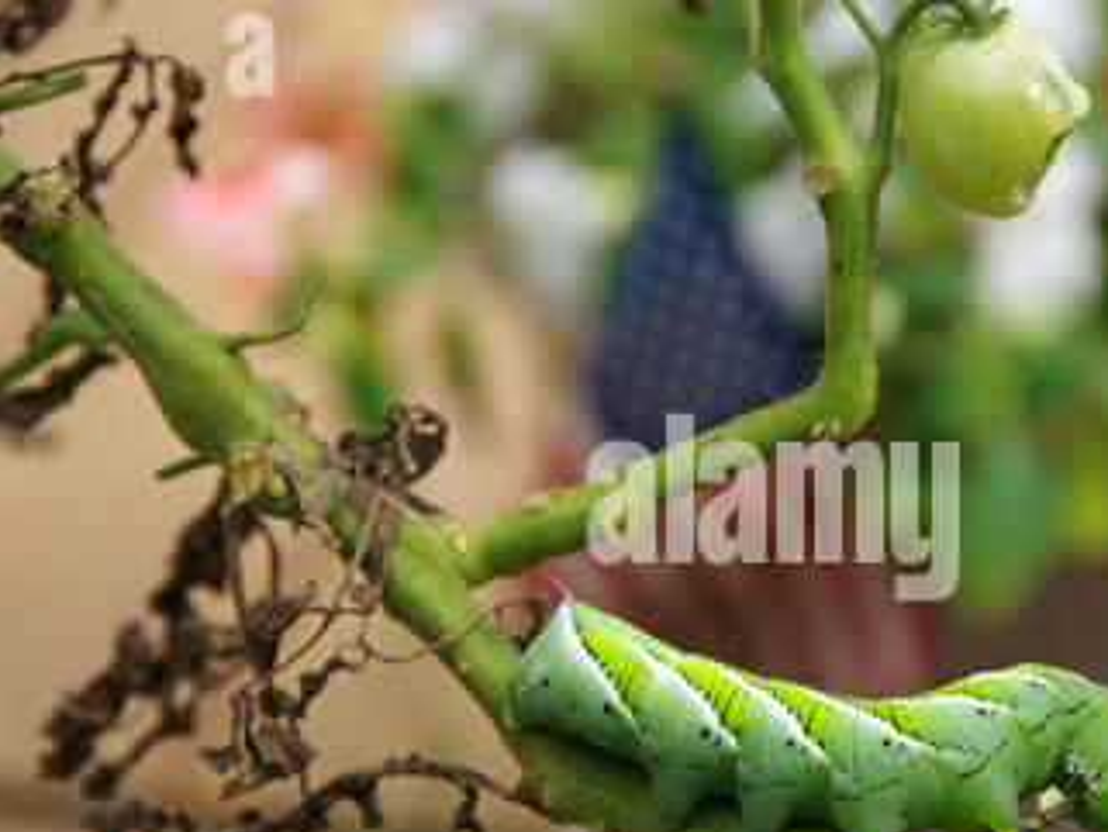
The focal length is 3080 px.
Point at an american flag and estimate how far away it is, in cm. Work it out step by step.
Position in the image: (716, 378)
Endpoints: (667, 136), (805, 681)
Size in pixels = sqrt((805 - 667)**2 + (681 - 136)**2) = 562 px
Real size ~ 14.5 cm
Distance from the camera = focal length * real size / size in pixels = 3080 * 14.5 / 562 = 79.5 cm
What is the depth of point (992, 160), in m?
0.289
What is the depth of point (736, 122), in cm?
80.1
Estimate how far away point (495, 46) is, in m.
0.864
